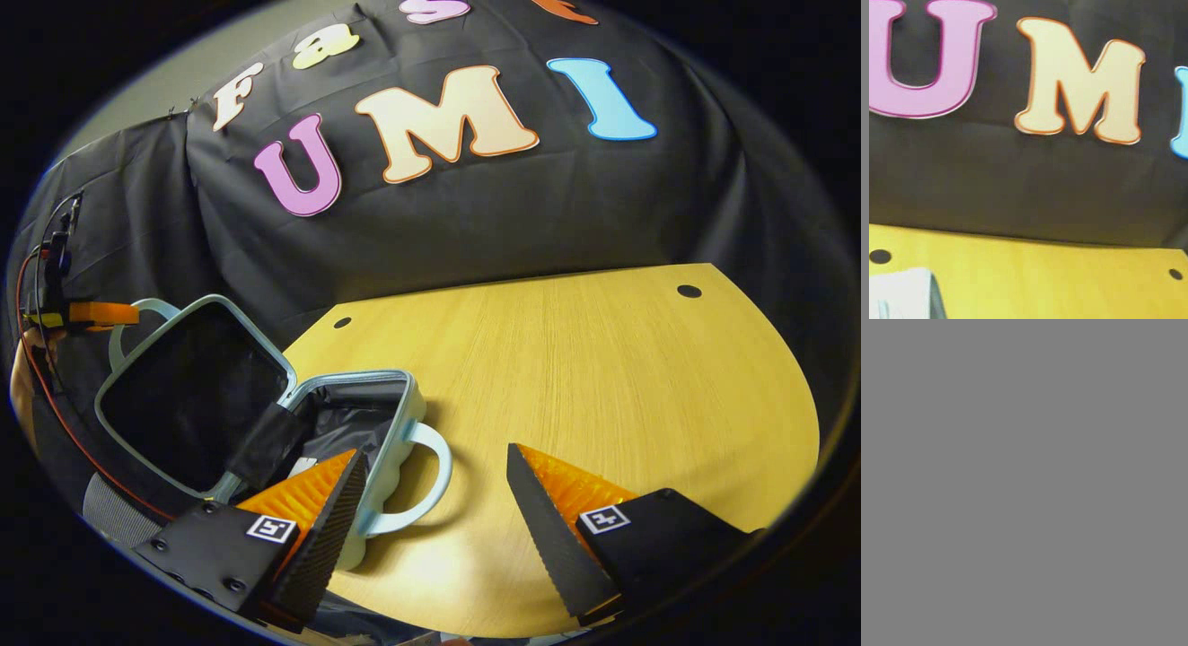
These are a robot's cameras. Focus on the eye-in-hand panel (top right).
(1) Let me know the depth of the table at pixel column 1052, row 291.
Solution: approximately 59.4 centimetres
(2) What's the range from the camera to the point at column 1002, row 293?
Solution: approximately 54.4 centimetres
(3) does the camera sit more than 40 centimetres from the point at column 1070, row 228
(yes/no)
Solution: yes
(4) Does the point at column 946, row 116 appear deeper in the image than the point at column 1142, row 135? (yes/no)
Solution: no
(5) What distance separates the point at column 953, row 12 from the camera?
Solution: approximately 50.4 centimetres
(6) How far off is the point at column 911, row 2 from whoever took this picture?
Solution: approximately 49.3 centimetres
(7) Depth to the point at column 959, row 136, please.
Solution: approximately 61.2 centimetres
